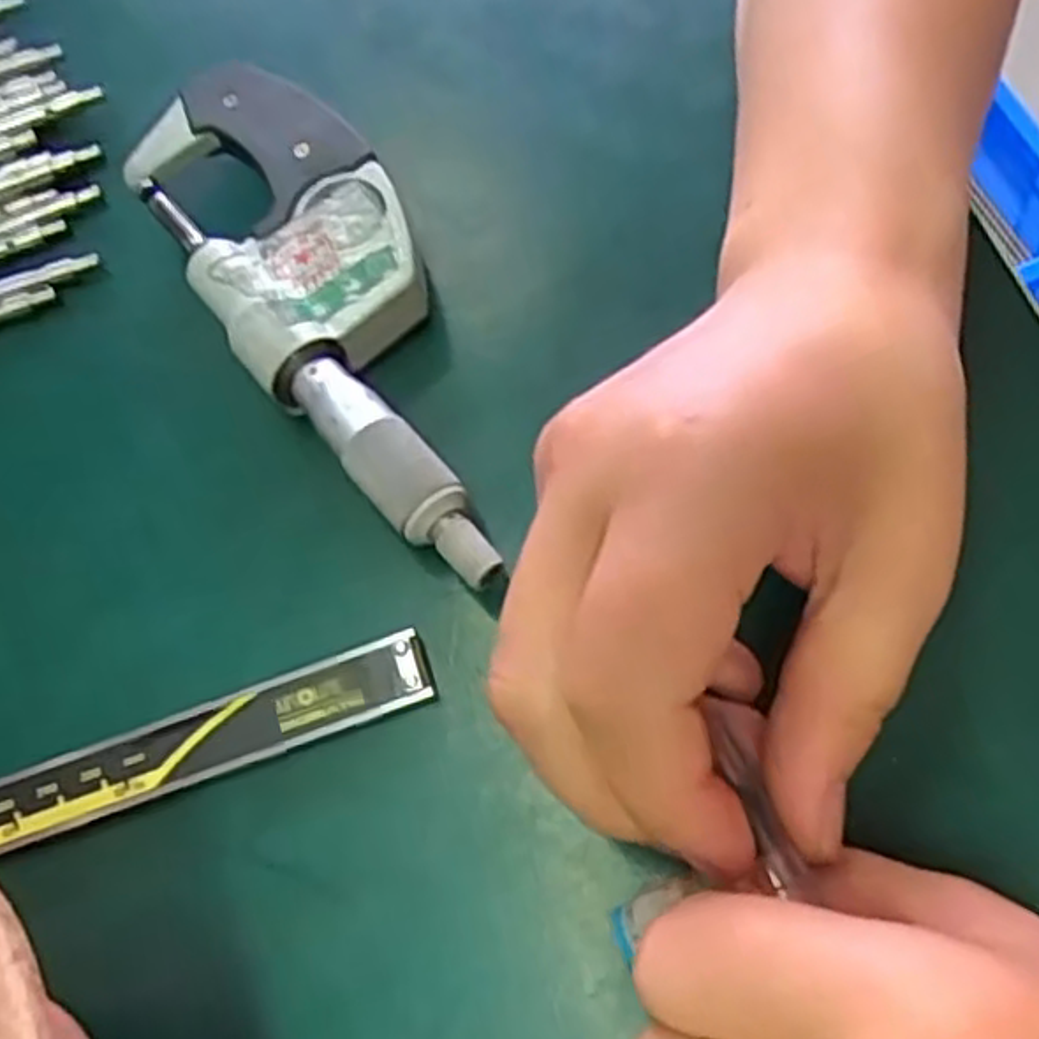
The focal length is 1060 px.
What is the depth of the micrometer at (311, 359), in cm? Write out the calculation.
Edges: (188, 83), (505, 592)
Actual size ≈ 14.7 cm
Size in the image = √((505 - 188)² + (592 - 83)²) = 600 px
Depth = focal length · actual size / size in the image = 1060 · 14.7 / 600 = 26.0 cm
